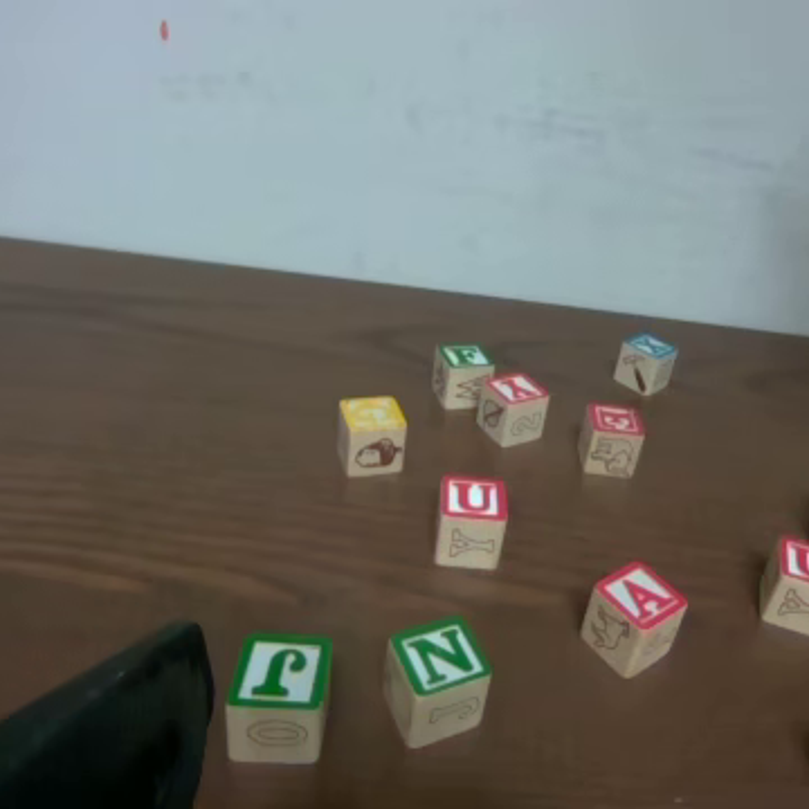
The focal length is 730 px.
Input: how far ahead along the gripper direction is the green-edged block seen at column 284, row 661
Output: 11.3 cm.
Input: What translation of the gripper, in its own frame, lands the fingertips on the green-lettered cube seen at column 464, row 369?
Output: Left 3.2 cm, then down 10.4 cm, then forward 33.8 cm.
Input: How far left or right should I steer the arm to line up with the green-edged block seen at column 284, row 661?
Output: Left 7.9 cm.
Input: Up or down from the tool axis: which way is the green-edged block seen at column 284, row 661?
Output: Down.
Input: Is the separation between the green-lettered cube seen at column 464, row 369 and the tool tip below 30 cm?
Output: No.
